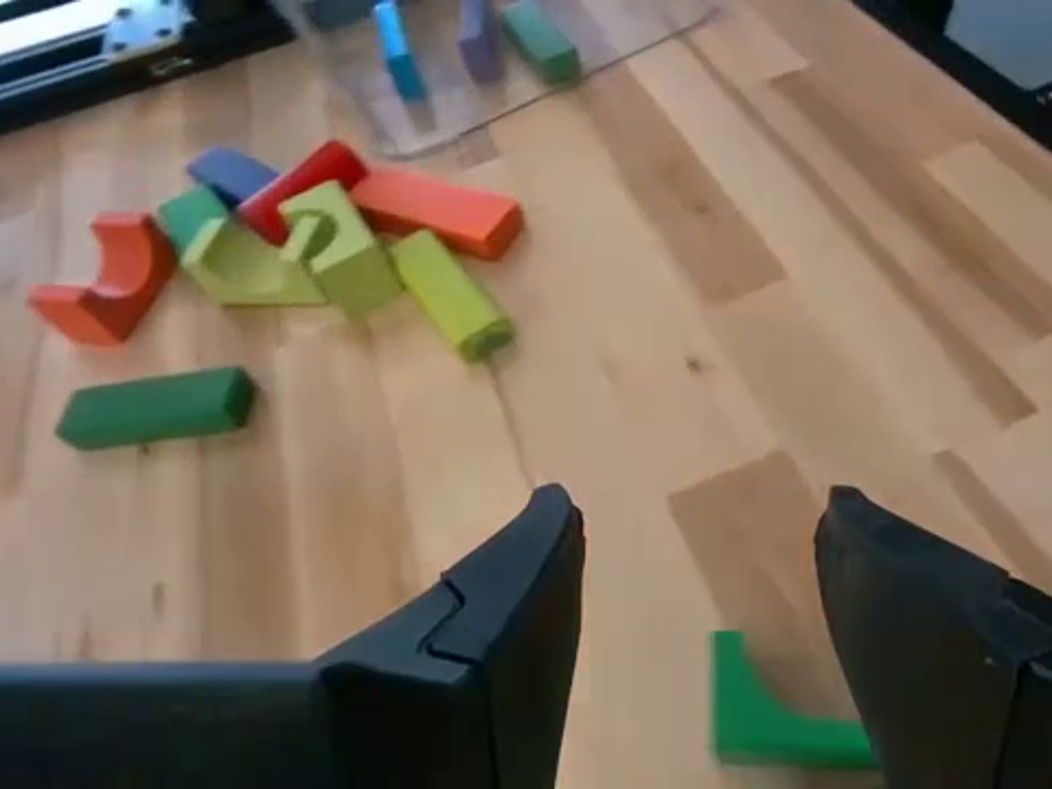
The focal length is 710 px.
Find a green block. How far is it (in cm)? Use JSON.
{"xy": [193, 404], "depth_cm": 28.7}
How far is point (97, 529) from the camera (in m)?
0.275
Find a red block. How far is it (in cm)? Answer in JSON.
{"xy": [95, 314], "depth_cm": 32.1}
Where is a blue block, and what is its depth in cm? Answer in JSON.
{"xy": [402, 69], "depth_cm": 41.1}
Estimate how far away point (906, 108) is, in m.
0.358
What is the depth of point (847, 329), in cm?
28.3
